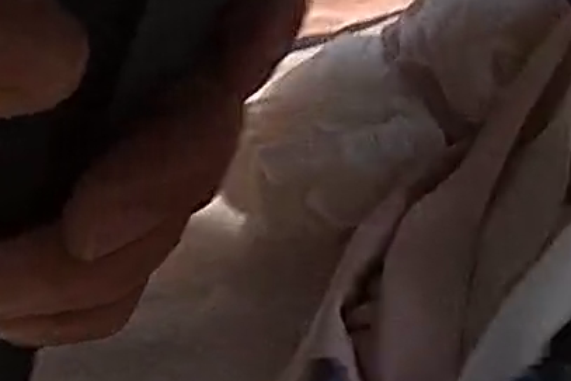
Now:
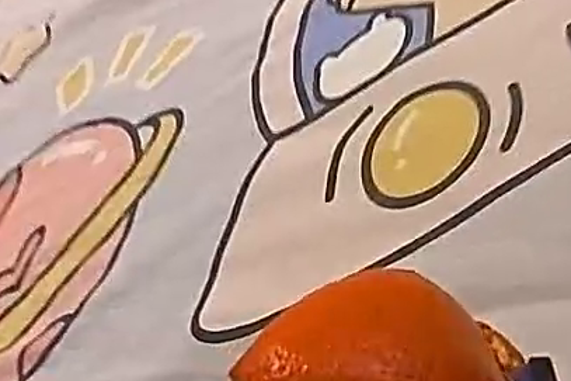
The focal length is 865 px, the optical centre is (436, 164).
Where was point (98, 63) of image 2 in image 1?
out of view
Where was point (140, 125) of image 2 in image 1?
out of view
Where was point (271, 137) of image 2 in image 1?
out of view
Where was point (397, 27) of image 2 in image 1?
out of view
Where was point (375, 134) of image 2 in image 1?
out of view
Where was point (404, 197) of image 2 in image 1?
out of view
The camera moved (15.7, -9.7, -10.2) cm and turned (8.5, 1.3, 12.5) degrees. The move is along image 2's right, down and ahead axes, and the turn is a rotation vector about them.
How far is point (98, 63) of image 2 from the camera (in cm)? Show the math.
Same point in image 1: out of view, so can't triangulate
Depth by eye ≈ 43.9 cm
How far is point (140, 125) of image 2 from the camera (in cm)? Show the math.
Same point in image 1: out of view, so can't triangulate
Depth by eye ≈ 37.9 cm
